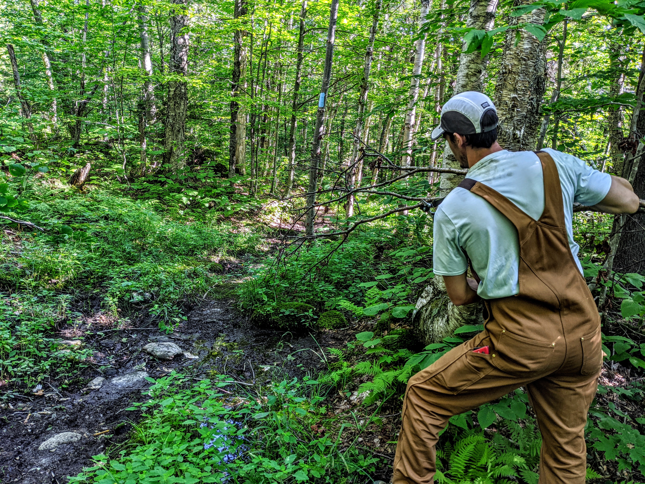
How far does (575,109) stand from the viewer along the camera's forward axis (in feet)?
11.9

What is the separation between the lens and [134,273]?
6.07m

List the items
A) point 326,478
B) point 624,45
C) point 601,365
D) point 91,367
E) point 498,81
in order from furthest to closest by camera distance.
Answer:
1. point 624,45
2. point 91,367
3. point 498,81
4. point 326,478
5. point 601,365

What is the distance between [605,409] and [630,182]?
2013 mm

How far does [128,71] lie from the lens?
9461 millimetres

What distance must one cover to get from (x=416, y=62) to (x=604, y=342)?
30.1 ft

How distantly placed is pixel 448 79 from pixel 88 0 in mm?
15946

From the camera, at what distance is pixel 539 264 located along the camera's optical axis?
163 centimetres

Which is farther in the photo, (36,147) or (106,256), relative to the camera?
(36,147)

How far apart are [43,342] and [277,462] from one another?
11.2 feet

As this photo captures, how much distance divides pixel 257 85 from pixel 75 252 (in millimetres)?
8294

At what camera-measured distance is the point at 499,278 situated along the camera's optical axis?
1.67m

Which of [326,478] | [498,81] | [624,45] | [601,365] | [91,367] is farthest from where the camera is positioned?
[624,45]

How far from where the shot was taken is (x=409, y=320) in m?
3.97

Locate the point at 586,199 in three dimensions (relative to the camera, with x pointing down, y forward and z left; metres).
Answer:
(-0.22, 1.78, -1.37)

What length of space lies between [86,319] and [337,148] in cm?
2644

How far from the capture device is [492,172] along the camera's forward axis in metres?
1.69

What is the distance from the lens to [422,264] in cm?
498

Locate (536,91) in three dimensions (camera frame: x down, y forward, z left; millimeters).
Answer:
(-1279, 2920, -1824)

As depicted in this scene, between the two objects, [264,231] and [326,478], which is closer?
[326,478]

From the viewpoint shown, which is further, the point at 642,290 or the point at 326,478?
the point at 642,290

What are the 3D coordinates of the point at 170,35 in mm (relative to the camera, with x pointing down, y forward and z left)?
(-7432, 12359, 5481)

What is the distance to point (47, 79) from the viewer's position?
13.1 m
